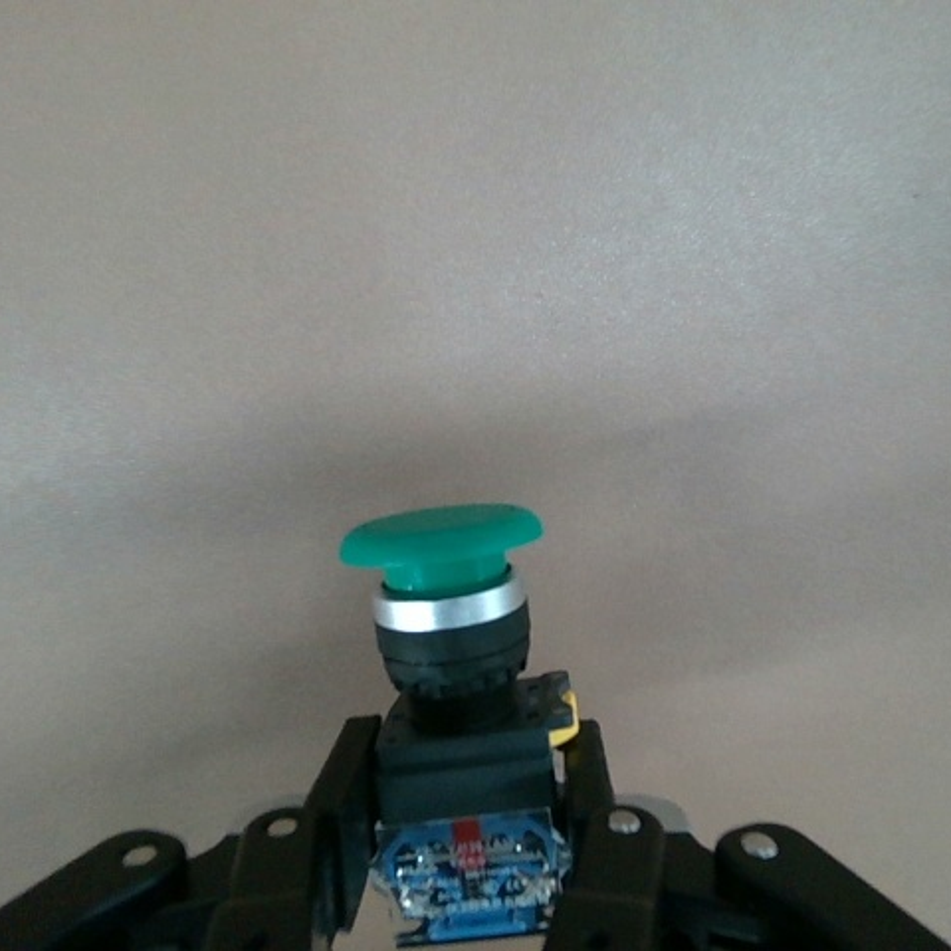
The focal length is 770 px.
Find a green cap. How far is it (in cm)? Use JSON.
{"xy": [434, 553], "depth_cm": 14.1}
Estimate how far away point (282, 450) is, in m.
0.227
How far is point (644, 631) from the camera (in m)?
0.234
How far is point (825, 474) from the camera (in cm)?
22.5
